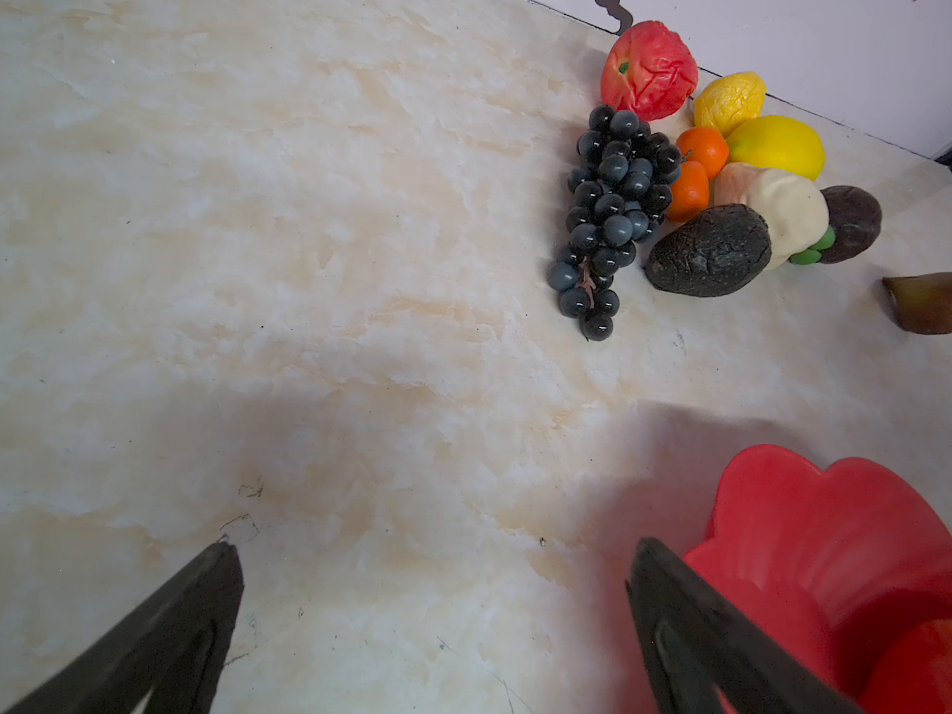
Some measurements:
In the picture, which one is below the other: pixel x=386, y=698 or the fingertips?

pixel x=386, y=698

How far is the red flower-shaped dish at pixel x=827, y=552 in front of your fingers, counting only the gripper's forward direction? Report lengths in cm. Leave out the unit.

9.3

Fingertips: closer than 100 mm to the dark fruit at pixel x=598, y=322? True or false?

false

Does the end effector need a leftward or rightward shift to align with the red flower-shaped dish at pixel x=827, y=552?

right

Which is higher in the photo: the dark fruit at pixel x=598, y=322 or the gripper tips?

the dark fruit at pixel x=598, y=322

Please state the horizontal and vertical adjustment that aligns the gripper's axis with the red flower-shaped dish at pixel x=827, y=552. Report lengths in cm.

right: 22.5 / down: 12.1

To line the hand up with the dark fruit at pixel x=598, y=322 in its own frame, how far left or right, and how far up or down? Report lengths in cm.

right: 10.6 / down: 2.2

